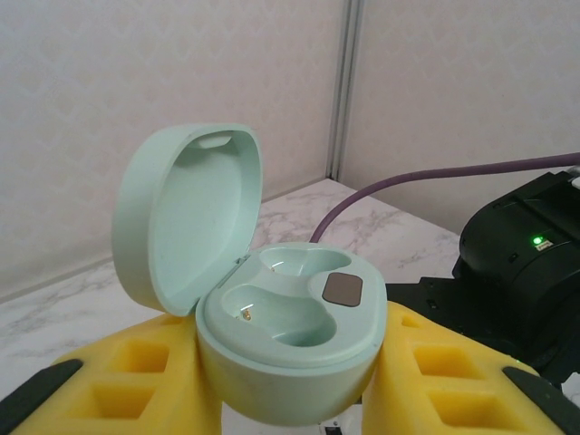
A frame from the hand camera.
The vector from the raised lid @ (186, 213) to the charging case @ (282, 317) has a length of 0.033 m.
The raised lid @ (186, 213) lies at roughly 0.085 m from the camera.
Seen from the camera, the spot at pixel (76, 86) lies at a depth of 0.499 m.
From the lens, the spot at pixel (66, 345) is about 0.455 m away.
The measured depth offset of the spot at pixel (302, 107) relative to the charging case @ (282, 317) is 0.769 m.
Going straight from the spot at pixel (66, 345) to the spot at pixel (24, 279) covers 0.182 m.
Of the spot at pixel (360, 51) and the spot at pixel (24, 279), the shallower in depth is the spot at pixel (24, 279).
